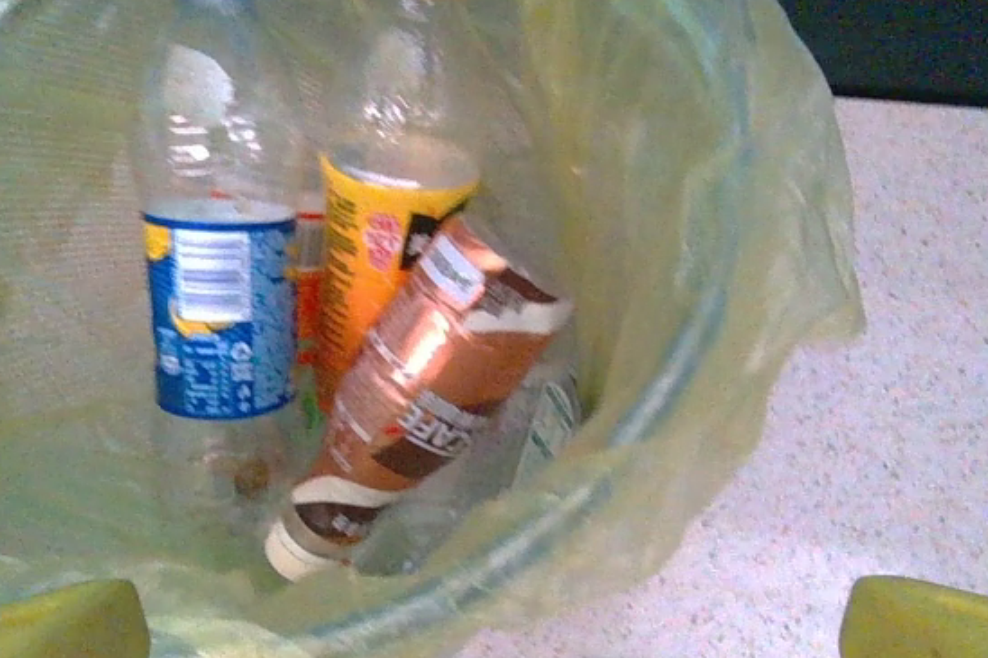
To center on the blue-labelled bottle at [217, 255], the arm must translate left.
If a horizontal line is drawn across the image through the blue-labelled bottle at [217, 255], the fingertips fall below it.
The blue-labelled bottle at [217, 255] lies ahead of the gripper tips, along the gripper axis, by 170mm.
